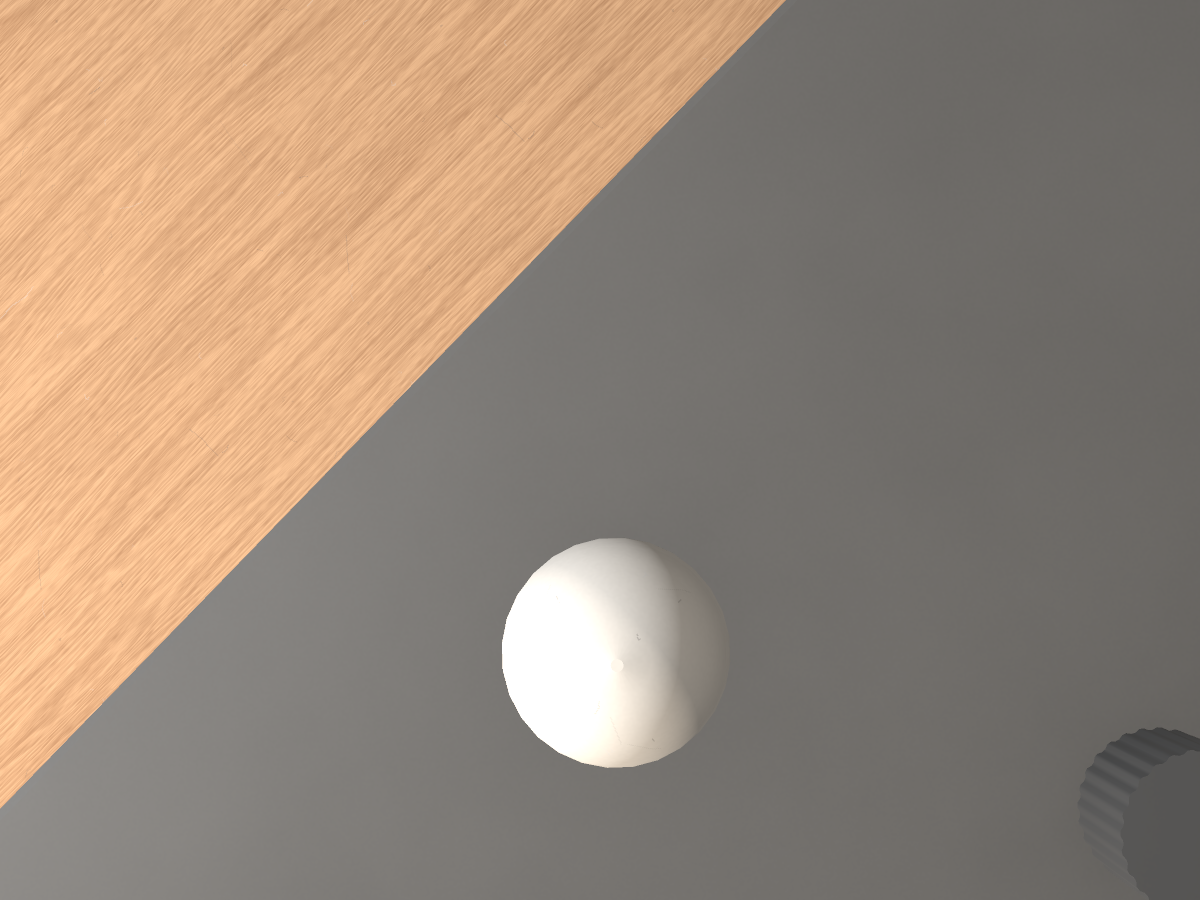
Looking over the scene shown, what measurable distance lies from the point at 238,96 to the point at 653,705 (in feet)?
3.085

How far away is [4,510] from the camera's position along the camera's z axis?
3.511 feet

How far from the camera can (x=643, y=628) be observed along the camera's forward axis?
0.243 m

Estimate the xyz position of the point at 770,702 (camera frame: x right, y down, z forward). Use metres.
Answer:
(0.035, 0.051, 0.284)

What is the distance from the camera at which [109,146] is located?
42.45 inches

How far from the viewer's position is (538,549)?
0.285 metres

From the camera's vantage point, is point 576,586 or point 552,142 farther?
point 552,142

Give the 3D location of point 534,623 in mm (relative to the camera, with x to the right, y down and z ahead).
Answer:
(-12, 31, 249)

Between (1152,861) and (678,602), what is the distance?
0.335ft

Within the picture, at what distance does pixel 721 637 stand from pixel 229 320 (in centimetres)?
88.6

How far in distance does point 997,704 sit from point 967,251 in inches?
3.65

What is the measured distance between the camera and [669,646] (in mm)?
243

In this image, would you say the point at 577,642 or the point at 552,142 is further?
the point at 552,142

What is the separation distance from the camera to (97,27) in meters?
1.081

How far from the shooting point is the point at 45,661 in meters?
1.067

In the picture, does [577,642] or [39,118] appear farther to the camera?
[39,118]

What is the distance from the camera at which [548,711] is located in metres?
0.247
